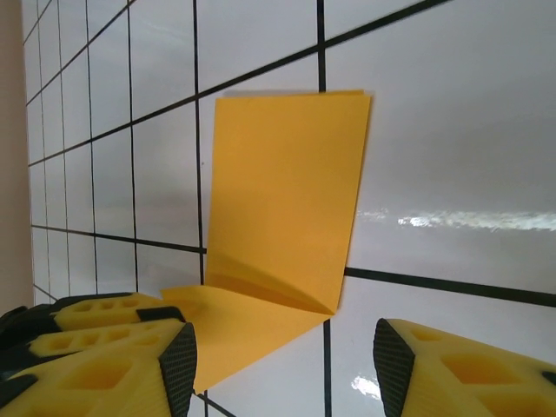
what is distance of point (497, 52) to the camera 107 millimeters
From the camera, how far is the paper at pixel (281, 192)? 173 millimeters
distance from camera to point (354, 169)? 144 millimeters
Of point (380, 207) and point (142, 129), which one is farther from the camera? point (142, 129)
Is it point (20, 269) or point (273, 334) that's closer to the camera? point (273, 334)
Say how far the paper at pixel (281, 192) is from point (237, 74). 76 millimeters
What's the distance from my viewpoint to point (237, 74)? 194 millimeters
